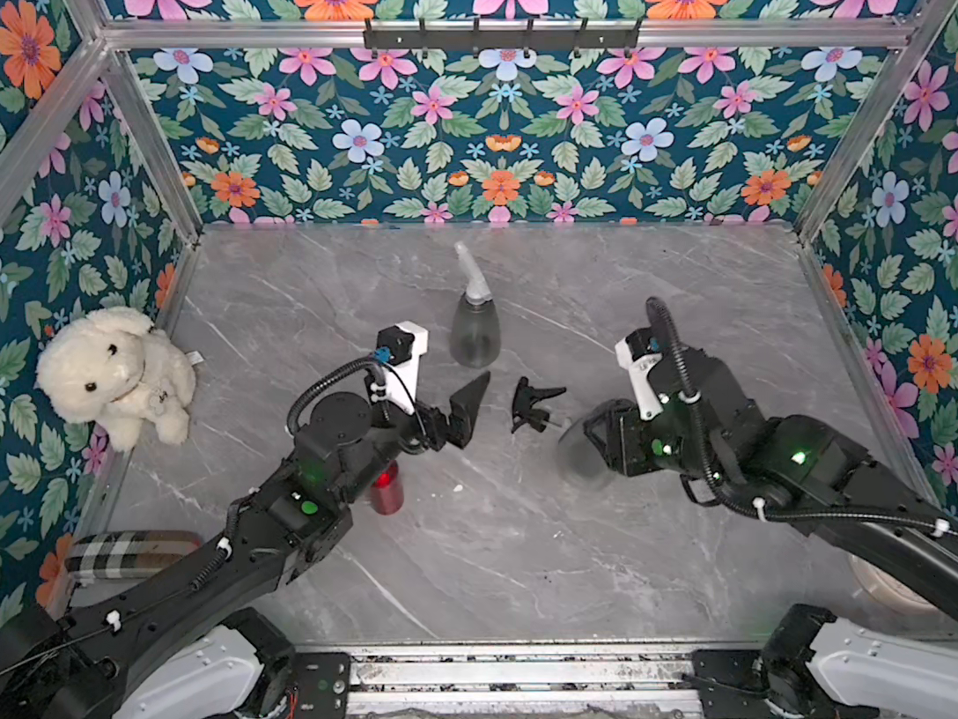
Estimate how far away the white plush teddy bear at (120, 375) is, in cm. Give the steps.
Endpoints: (53, 332), (188, 418)
Physical size ~ 21.6 cm
Size in pixels = sqrt((188 - 53)**2 + (418 - 332)**2) = 160 px
Focal length ~ 640 px
Distance from the camera = focal length * physical size / size in pixels = 640 * 21.6 / 160 = 86.4 cm
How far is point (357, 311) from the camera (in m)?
1.109
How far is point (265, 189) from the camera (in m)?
1.197
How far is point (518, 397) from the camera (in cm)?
98.9
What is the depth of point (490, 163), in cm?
116.4
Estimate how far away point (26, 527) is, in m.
0.828
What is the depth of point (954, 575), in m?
0.444
